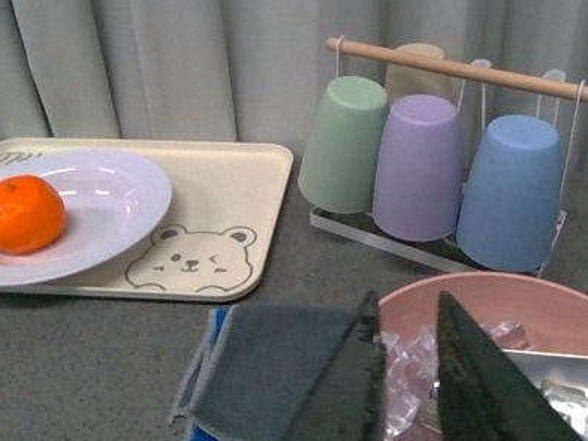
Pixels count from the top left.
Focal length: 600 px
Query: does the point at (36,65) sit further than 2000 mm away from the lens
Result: no
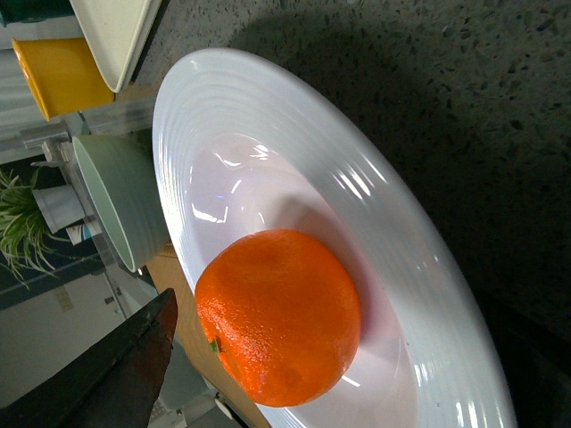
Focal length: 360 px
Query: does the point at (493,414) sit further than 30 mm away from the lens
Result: yes
